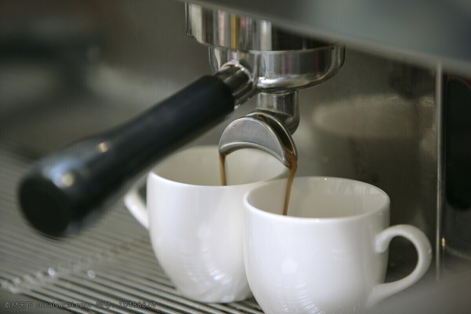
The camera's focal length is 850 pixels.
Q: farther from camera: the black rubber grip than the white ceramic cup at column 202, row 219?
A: no
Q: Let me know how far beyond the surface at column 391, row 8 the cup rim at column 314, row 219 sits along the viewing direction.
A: around 105 millimeters
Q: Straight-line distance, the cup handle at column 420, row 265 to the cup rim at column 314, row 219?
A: around 51 millimeters
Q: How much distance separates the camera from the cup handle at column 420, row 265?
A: around 374 millimeters
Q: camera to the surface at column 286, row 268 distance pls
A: around 376 millimeters
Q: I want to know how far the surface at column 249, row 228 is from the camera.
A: around 391 millimeters
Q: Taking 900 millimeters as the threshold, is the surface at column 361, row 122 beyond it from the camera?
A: no
